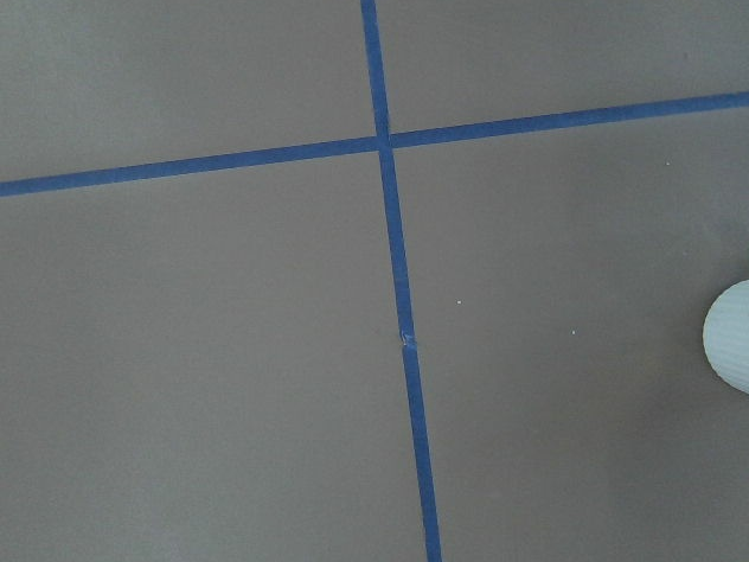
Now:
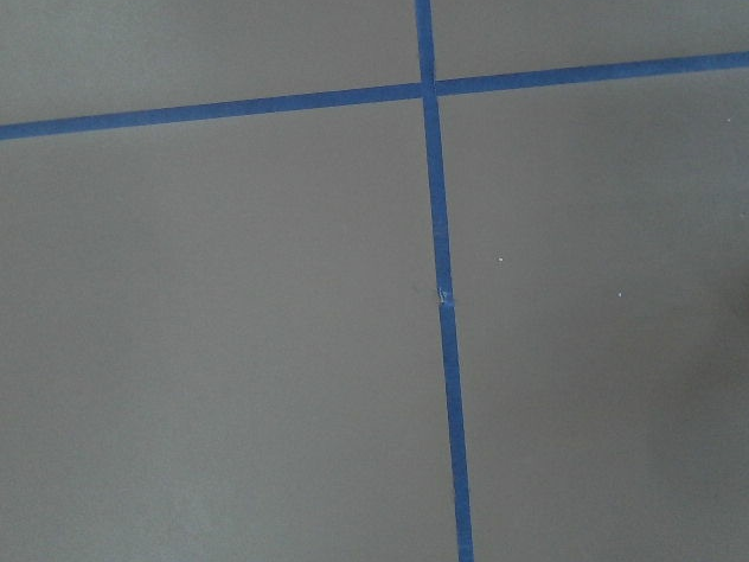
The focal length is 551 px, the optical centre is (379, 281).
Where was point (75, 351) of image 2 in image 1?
[46, 405]
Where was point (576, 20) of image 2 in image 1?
[520, 74]
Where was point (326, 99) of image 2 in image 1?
[286, 153]
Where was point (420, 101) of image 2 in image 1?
[376, 154]
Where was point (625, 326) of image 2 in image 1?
[580, 362]
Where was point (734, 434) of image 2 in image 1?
[688, 462]
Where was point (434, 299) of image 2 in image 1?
[397, 342]
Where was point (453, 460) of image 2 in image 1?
[421, 498]
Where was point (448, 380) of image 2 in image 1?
[413, 420]
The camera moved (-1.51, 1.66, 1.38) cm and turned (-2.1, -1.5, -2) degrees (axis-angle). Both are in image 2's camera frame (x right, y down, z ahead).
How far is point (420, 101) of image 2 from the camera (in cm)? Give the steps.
Same point in image 1: (376, 154)
Lens distortion: small
Corrected for the turn = (376, 154) rotated by (2.1, 1.5, 2) degrees = (395, 133)
Disparity in y = 133 − 101 = 32 px
Pixels from centre = 133 − 281 = -148 px
Depth = (focal length × move down − pixels from centre × move ahead) / disparity = (551 × 1.66 − (-148) × 1.38) / 32 = (914.66 − (-204.24)) / 32 = 1118.9 / 32 = 35.0 cm
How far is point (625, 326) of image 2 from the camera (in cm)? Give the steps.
Same point in image 1: (580, 362)
Lens distortion: small
Corrected for the turn = (580, 362) rotated by (2.1, 1.5, 2) degrees = (593, 349)
Disparity in x = 593 − 625 = -32 px
Pixels from centre = 593 − 379 = 214 px
Depth = (focal length × move right − pixels from centre × move ahead) / disparity = (551 × (-1.51) − 214 × 1.38) / (-32) = (-832.01 − 295.32) / (-32) = -1127.33 / (-32) = 35.2 cm
